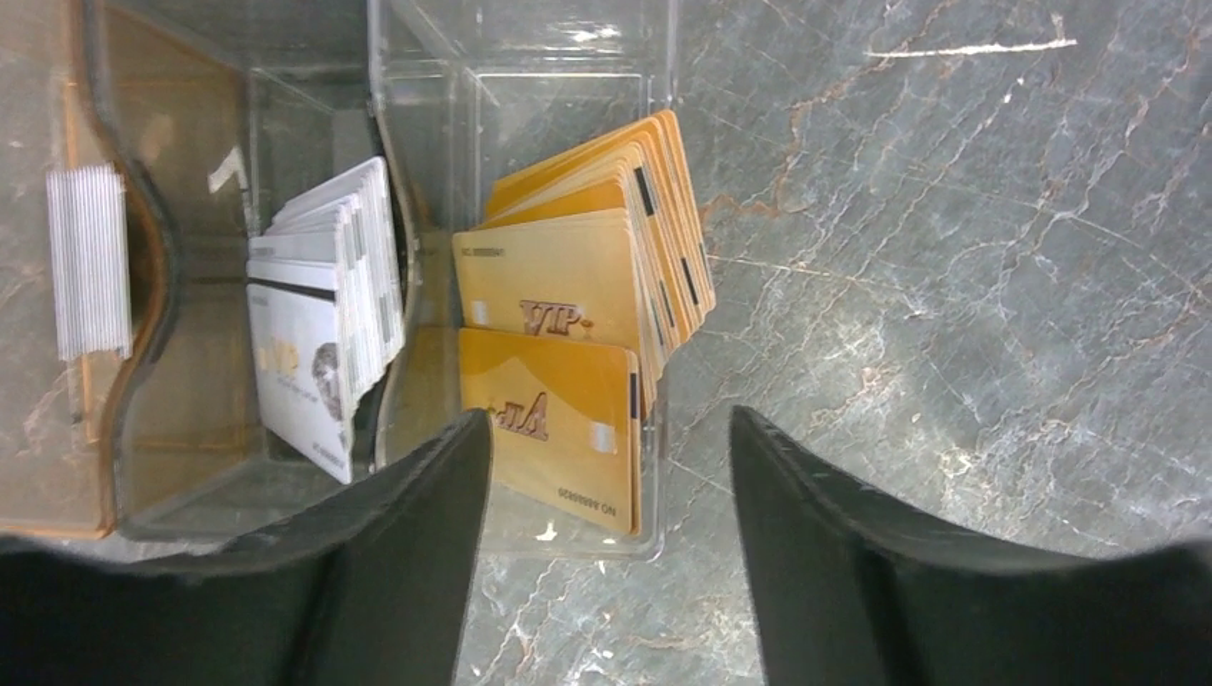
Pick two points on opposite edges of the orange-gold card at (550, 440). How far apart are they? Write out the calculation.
Physical span ≈ 5.0 cm
Opposite edges: (550, 339), (550, 503)
Apparent span = 503 - 339 = 164 px
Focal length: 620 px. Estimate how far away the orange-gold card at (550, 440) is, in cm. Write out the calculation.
Depth = focal length * physical span / apparent span = 620 * 5.0 / 164 = 18.9 cm
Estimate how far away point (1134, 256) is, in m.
0.212
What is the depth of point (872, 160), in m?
0.216
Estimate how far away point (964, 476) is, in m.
0.224
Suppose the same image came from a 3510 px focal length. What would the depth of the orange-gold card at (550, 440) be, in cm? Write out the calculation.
Depth = focal length * physical span / apparent span = 3510 * 5.0 / 164 = 107.0 cm
